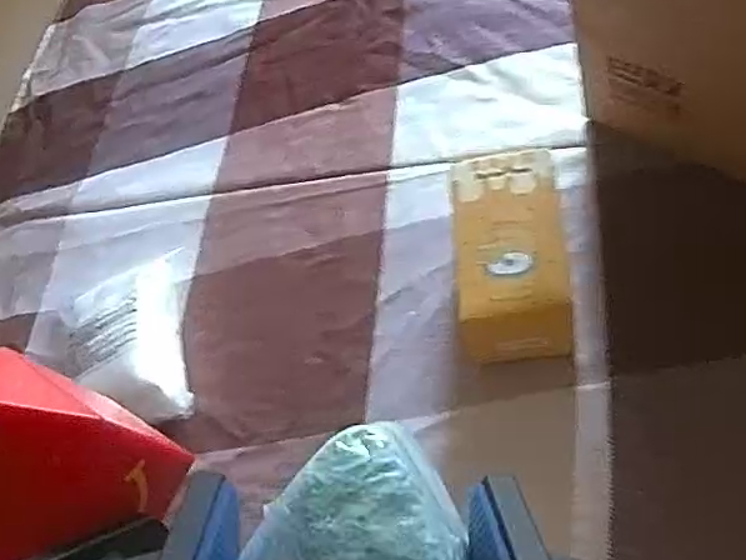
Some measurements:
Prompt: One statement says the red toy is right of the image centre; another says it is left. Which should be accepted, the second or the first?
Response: the second

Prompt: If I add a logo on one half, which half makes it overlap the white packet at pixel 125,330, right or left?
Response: left

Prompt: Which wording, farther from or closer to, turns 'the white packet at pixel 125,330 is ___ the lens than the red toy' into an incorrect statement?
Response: closer to

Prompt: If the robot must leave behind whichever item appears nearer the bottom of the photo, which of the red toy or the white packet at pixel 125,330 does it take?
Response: the white packet

